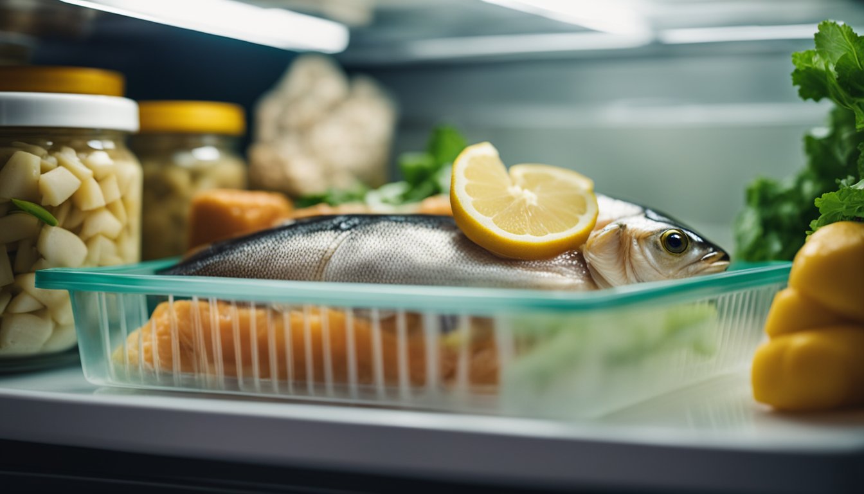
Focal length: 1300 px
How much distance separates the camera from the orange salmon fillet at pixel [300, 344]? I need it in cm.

56.1 centimetres

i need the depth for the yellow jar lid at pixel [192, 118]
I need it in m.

0.796 metres

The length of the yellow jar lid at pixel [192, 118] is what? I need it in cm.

6.4 centimetres

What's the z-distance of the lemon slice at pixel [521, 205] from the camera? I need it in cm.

61.1 centimetres

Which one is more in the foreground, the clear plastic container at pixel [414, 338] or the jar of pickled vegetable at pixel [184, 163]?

the clear plastic container

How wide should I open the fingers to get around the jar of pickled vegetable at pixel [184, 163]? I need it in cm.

7.5 centimetres

